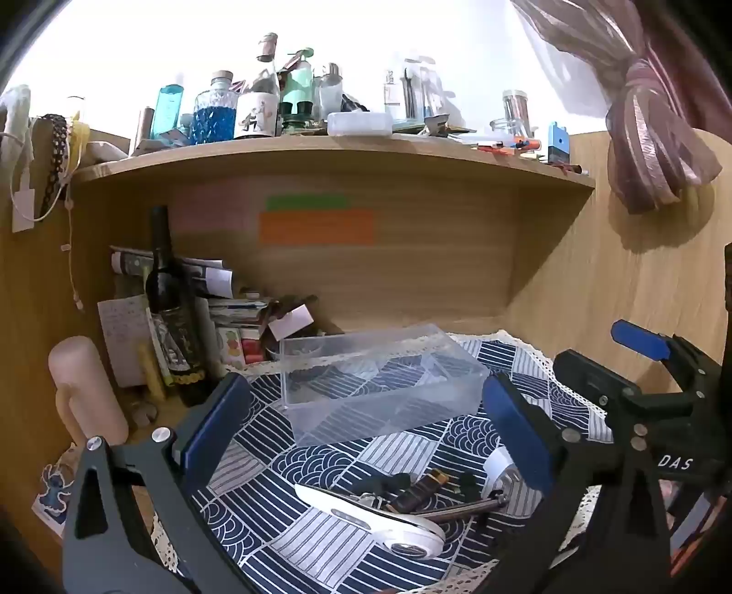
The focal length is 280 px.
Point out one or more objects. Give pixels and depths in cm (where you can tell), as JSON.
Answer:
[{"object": "wooden shelf", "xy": [338, 151], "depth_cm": 26.5}, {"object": "wall", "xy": [411, 42]}]

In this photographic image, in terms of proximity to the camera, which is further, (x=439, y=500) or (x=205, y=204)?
(x=205, y=204)

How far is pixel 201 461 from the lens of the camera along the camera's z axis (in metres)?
0.062

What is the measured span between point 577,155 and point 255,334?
2.011 feet

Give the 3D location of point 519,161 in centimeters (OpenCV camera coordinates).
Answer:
(19.1, -16.6, 28.3)

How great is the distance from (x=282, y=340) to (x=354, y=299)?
177 millimetres

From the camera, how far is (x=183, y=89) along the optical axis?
0.900 ft

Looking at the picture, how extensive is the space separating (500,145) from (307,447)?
0.440 meters

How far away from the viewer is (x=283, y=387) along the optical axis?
0.297 metres

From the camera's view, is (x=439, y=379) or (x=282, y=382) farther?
(x=439, y=379)

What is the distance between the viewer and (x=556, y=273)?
0.429 m

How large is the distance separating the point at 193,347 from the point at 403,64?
0.563 metres

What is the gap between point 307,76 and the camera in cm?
32.1

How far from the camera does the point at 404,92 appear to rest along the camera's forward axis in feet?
1.274

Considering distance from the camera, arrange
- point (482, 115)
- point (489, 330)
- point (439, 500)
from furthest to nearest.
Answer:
1. point (489, 330)
2. point (482, 115)
3. point (439, 500)

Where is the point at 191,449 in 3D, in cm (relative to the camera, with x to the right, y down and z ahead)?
(-5.0, 4.4, 6.0)

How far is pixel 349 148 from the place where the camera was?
25.5 cm

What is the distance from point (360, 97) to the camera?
429 millimetres
